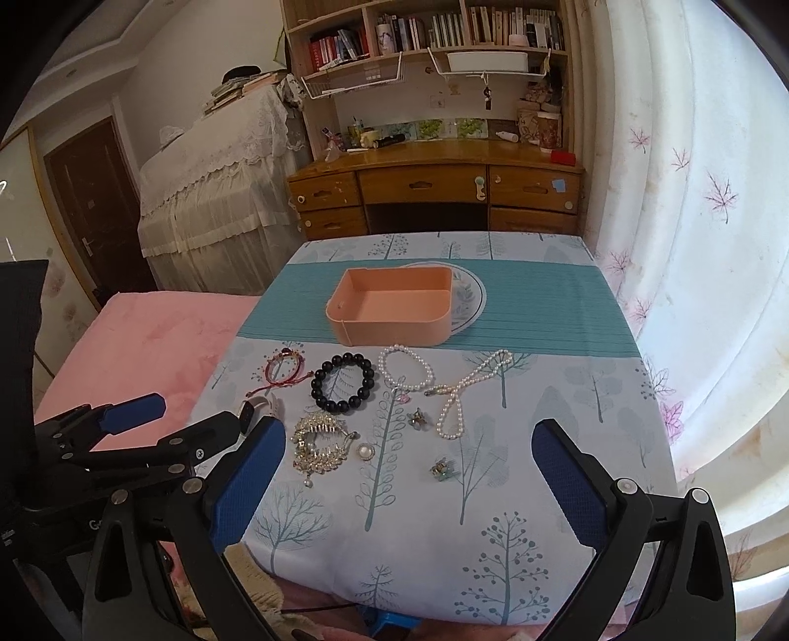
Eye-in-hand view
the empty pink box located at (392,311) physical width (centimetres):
19.2
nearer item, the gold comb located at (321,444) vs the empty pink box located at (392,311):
gold comb
